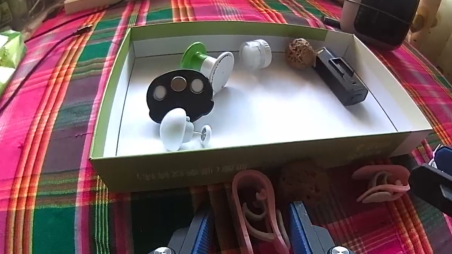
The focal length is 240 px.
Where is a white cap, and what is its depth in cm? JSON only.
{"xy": [255, 54], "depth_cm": 18.9}
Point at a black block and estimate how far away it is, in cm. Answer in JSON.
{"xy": [342, 77], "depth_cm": 19.8}
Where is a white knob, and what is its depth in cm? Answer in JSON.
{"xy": [175, 130], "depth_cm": 12.8}
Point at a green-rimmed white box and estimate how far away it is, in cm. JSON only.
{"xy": [188, 173], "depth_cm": 11.7}
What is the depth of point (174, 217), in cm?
12.3
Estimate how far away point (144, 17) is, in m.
0.260
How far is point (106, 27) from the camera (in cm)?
23.9
